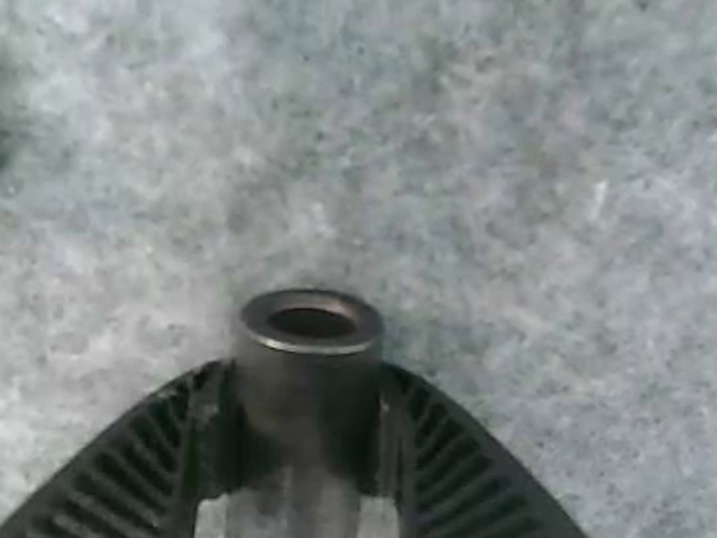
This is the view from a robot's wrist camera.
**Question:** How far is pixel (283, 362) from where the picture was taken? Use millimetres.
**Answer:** about 102 millimetres

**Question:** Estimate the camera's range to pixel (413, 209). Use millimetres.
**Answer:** about 112 millimetres

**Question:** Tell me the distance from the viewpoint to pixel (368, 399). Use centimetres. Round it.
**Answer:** about 11 centimetres

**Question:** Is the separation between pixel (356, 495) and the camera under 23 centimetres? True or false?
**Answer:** true

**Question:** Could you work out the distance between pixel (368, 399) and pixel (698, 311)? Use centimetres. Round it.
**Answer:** about 5 centimetres

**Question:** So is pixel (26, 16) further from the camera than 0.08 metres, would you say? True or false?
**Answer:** true

